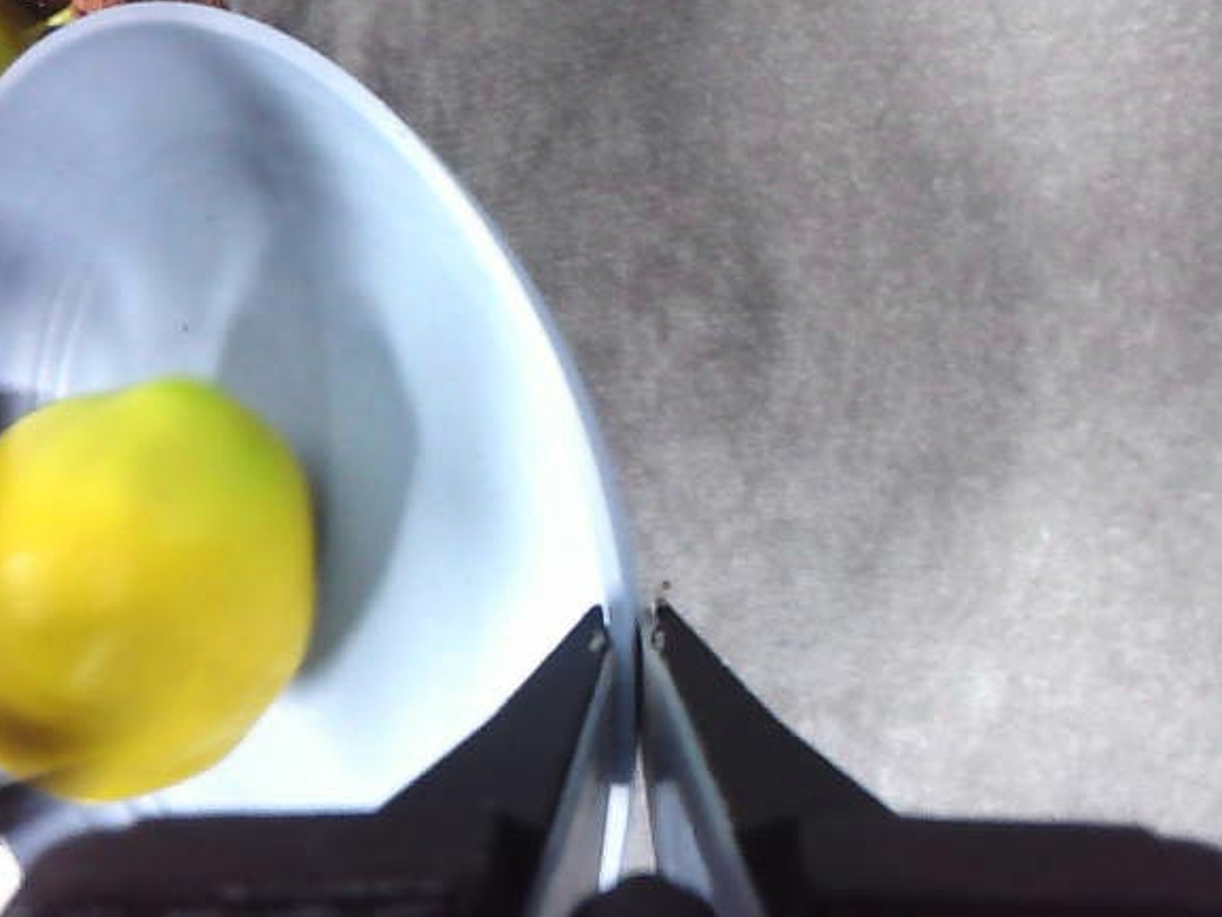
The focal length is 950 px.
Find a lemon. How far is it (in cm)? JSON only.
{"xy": [130, 570], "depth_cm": 15.5}
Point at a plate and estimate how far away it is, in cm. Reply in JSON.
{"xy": [176, 193], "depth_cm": 17.7}
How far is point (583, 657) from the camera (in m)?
0.111
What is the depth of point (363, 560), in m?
0.177
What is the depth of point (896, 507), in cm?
19.9
